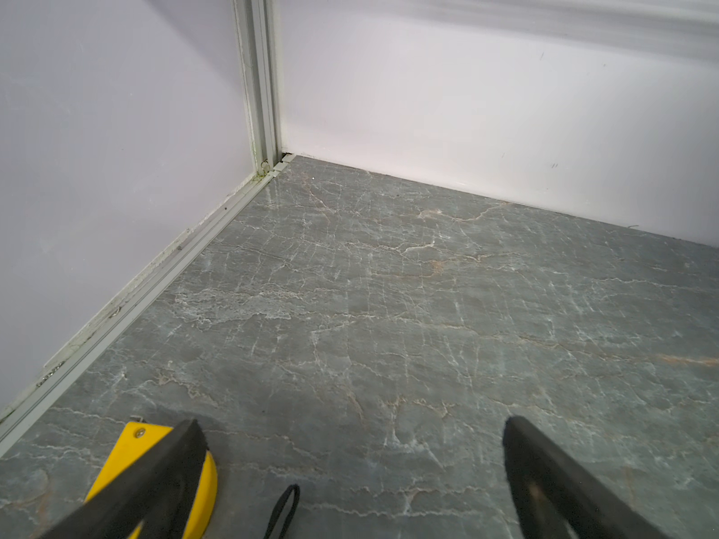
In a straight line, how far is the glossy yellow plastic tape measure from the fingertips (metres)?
Roughly 0.129 m.

